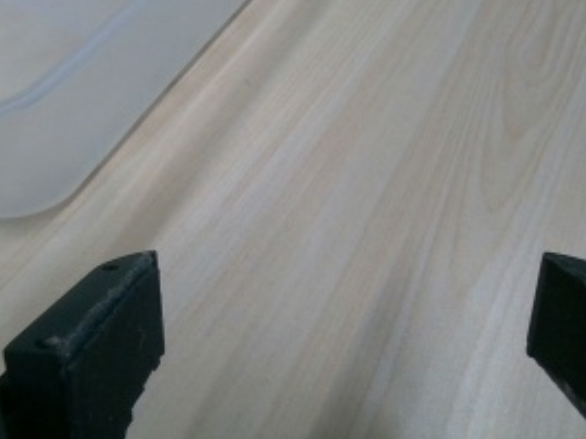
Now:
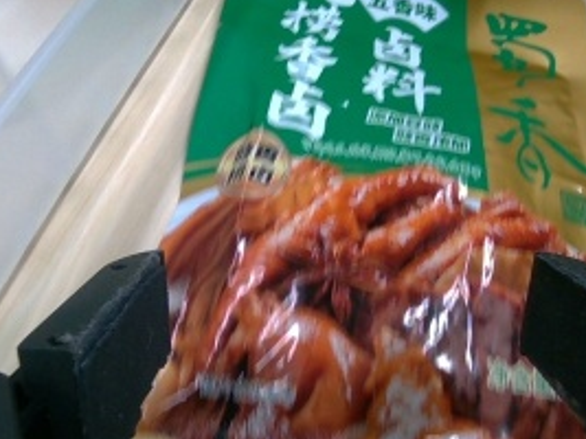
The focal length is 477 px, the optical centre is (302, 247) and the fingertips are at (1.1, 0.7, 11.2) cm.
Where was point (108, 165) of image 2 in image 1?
[206, 74]
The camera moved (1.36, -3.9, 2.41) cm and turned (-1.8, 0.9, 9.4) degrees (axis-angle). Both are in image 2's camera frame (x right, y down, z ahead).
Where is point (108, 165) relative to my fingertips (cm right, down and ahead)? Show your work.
Match in image 1: (206, 74)
Lens distortion: small
Corrected for the turn = (206, 74) rotated by (1.8, -0.9, -9.4) degrees = (168, 75)
Disparity in y = 75 - 165 = -90 px
Pixels from centre = 75 - 247 = -172 px
Depth = (focal length × move down - pixels from centre × move ahead) / disparity = (477 × (-3.9) - (-172) × 2.41) / (-90) = (-1860.3 - (-414.52)) / (-90) = -1445.78 / (-90) = 16.1 cm
Right of the camera = (x - centre x) × depth / focal length = (108 - 302) × 16.1 / 477 = -6.5 cm
Down from the camera = (y - centre y) × depth / focal length = (165 - 247) × 16.1 / 477 = -2.8 cm
Offset = (right, down, depth) - fingertips = (-6.5, -2.8, 16.1) - (1.1, 0.7, 11.2) = (-7.6, -3.5, 4.9) cm
Would closing now pinch that exact spot? no
